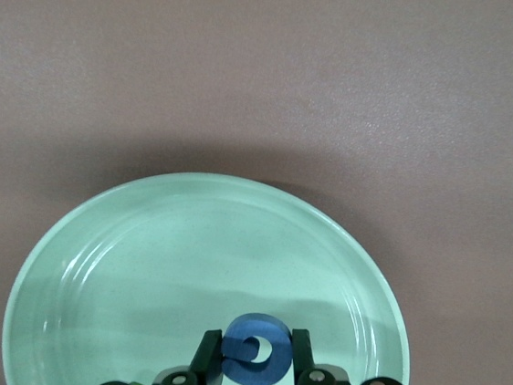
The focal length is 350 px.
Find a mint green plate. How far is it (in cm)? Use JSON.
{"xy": [164, 257], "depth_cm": 18.2}
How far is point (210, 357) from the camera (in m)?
0.134
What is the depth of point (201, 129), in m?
0.171
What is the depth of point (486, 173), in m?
0.171
